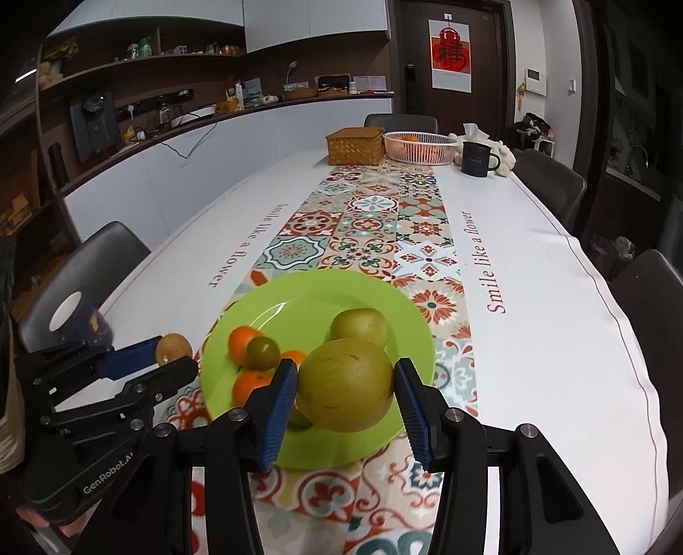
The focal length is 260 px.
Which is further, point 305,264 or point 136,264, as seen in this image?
point 136,264

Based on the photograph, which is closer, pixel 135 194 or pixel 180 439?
pixel 180 439

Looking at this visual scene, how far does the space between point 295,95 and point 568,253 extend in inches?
78.41

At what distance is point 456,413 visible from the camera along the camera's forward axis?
71mm

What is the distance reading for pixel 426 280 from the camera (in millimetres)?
321

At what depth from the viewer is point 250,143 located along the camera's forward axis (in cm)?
143.2

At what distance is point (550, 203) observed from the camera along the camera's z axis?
0.507m

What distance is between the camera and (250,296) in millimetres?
289

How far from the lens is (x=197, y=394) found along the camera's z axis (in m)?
0.219

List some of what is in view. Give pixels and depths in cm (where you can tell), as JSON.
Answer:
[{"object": "large green fruit", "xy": [345, 391], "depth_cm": 10.5}, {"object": "brown round fruit", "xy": [172, 348], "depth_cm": 14.3}, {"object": "dark blue mug", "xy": [81, 320]}, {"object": "green plate", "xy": [307, 299], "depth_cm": 29.5}, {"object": "larger green fruit", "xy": [360, 326], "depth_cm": 21.1}]

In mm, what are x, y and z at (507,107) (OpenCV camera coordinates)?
(1267, -1455, 1372)

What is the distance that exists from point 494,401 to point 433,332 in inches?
3.77

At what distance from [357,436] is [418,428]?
0.117 metres

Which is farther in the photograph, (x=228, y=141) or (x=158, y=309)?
(x=228, y=141)

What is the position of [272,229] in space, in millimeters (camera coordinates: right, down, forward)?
(-133, -117, 456)

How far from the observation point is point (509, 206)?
0.495 metres

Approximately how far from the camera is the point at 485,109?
1561 millimetres

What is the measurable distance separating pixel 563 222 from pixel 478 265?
0.382 m
